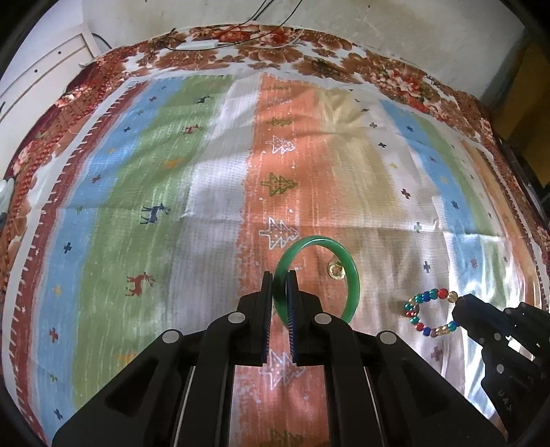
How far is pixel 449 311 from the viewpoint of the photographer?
19.7cm

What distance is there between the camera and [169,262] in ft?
0.619

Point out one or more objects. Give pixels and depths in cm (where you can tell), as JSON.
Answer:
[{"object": "green bangle", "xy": [318, 278]}, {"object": "cloth", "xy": [206, 206], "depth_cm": 22.7}]

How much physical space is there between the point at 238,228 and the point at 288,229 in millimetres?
53

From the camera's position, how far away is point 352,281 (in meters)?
0.147

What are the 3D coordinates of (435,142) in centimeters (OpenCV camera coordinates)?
(41.2, -22.2, 40.9)

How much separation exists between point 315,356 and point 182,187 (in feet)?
0.762

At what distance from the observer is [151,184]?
0.229 metres

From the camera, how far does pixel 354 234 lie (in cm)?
23.5

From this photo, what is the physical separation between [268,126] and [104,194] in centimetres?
26.8

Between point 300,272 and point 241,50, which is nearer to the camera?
point 300,272

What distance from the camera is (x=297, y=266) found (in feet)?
0.690

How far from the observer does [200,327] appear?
0.164 meters

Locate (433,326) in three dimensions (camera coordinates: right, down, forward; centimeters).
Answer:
(19.1, 12.3, 18.7)

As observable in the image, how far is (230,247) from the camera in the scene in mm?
208

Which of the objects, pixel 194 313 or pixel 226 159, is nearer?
pixel 194 313

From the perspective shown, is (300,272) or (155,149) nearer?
(300,272)

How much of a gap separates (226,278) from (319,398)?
5.82 inches
